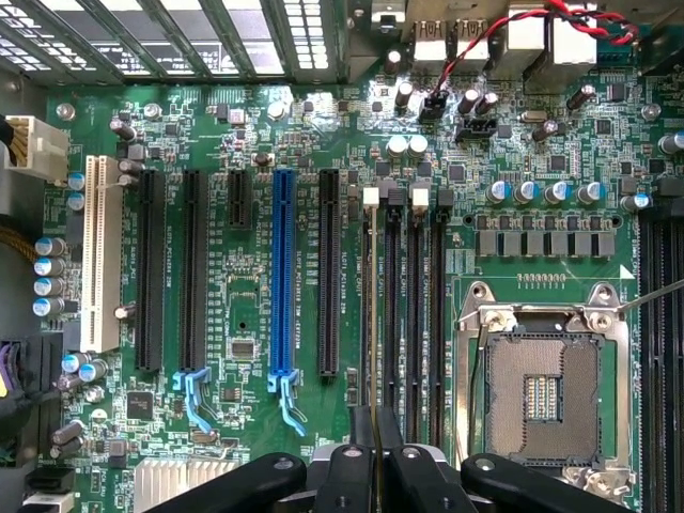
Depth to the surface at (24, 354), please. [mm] 172 mm
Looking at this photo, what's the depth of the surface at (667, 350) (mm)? 186 mm
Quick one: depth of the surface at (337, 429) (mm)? 191 mm
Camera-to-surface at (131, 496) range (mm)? 192 mm
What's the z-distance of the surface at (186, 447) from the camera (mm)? 193 mm
